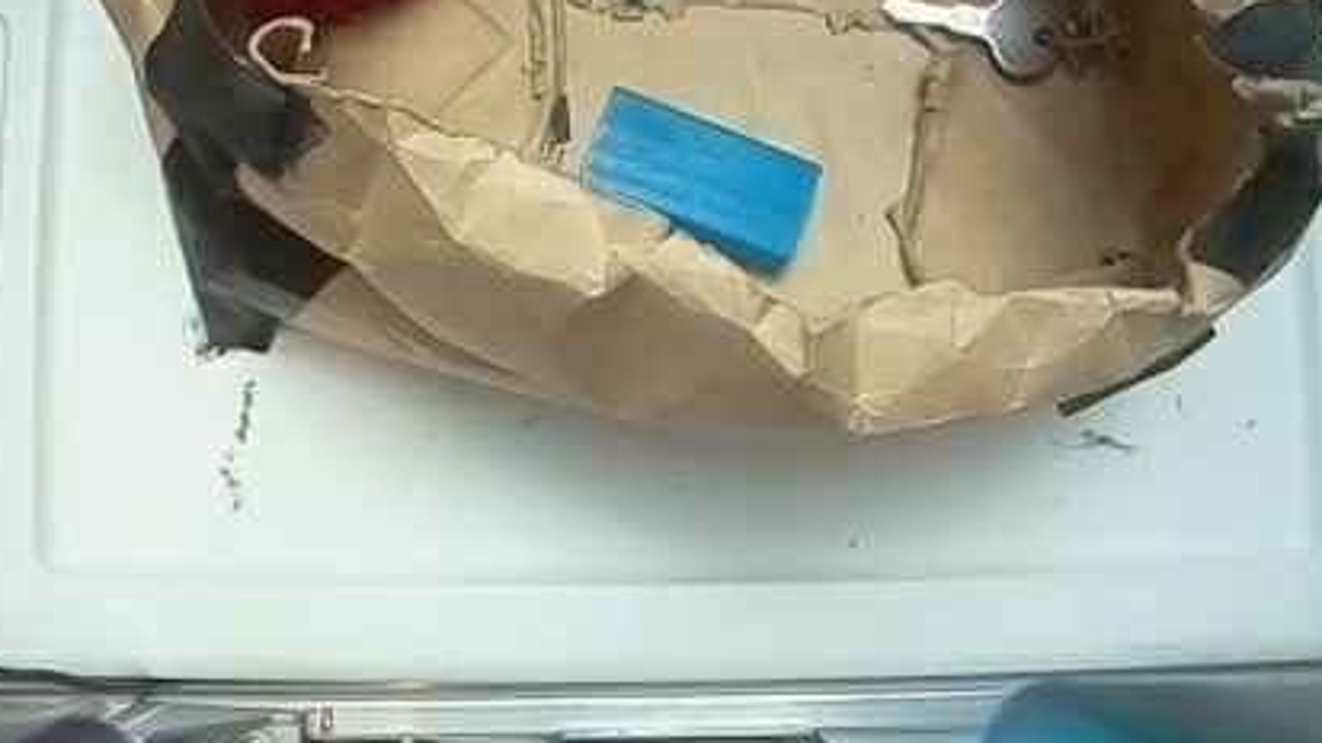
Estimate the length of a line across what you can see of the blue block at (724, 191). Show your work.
Physical size ≈ 6.3 cm
Endpoints: (594, 141), (809, 225)
Size in the image = √((809 − 594)² + (225 − 141)²) = 231 px
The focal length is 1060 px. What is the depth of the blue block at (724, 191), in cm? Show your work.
Distance = focal length × physical size / size in the image = 1060 × 6.3 / 231 = 28.9 cm
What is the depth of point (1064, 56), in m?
0.299
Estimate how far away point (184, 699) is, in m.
0.287
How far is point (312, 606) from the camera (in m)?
0.286
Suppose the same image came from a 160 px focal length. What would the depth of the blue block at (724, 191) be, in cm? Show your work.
Distance = focal length × physical size / size in the image = 160 × 6.3 / 231 = 4.4 cm
